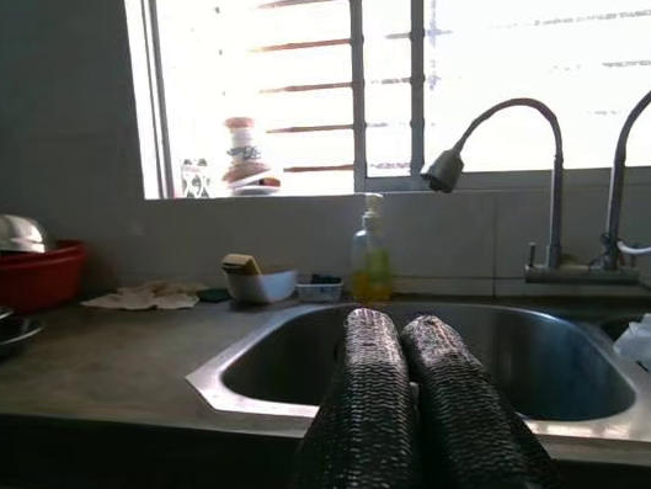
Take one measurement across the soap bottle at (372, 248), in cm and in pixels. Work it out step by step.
Actual size ≈ 18.7 cm
Endpoints: (372, 193), (372, 301)
Apparent size = 301 − 193 = 108 px
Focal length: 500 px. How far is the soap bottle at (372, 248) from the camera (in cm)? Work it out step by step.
Depth = focal length × actual size / apparent size = 500 × 18.7 / 108 = 86.6 cm
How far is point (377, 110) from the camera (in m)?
0.98
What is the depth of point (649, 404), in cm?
45.2
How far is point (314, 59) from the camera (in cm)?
102.8
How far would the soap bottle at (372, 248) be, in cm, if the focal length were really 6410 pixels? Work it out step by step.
Depth = focal length × actual size / apparent size = 6410 × 18.7 / 108 = 1109.9 cm
